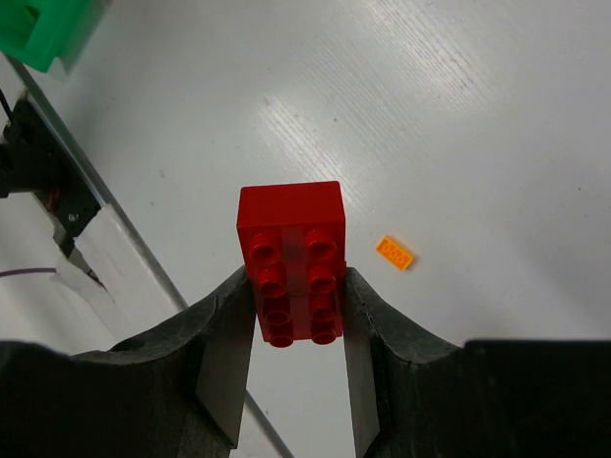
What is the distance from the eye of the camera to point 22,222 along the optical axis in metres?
0.601

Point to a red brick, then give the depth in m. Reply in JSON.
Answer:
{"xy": [291, 251], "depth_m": 0.119}

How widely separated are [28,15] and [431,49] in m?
0.516

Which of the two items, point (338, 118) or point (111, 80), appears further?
point (111, 80)

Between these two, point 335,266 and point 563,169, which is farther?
point 563,169

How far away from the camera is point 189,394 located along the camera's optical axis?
70 mm

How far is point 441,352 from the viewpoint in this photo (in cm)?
6.9

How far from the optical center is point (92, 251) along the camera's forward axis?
527 mm

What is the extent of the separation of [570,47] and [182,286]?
444 mm

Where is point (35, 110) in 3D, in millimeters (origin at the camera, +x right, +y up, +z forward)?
(-372, 164, 533)

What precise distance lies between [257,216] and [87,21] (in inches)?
20.05

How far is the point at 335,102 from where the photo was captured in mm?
356

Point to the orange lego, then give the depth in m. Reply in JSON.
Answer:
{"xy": [395, 253], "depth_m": 0.345}

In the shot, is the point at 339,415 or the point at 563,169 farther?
the point at 339,415

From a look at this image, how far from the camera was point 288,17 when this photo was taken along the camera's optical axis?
0.363m

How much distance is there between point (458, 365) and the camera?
0.036 m

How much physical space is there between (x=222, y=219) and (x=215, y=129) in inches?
3.87

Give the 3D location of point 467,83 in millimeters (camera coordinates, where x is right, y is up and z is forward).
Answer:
(131, 118, 307)

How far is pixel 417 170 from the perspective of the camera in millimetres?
334
